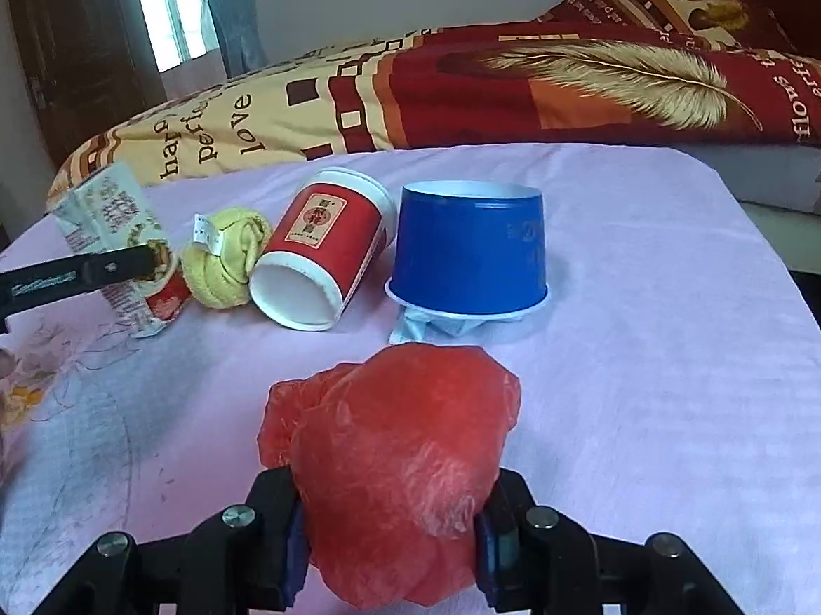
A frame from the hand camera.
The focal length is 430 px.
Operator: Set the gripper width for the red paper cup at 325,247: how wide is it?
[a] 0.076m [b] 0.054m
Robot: [b]
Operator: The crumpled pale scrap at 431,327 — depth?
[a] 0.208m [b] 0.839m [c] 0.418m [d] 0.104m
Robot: [a]
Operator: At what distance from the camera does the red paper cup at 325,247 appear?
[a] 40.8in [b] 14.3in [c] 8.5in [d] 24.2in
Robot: [c]
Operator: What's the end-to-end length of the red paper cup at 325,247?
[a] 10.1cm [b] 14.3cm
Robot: [a]
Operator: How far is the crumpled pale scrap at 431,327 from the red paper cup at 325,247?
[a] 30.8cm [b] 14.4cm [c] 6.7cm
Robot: [c]
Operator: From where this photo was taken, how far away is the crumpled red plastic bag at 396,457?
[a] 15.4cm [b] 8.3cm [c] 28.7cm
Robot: [b]
